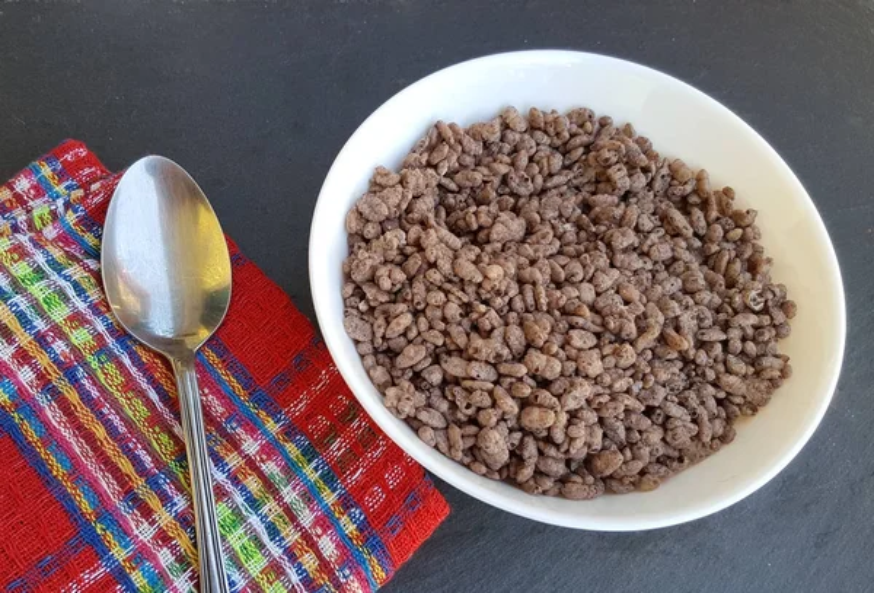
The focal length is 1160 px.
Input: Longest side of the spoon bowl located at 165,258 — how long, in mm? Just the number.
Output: 62
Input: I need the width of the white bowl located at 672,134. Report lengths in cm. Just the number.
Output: 16.7
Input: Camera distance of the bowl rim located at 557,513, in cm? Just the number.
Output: 32.5
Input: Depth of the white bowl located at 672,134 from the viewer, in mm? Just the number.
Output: 383
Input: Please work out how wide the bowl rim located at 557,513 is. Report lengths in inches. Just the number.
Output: 6.0
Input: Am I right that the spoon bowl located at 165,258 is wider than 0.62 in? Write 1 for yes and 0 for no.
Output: 1
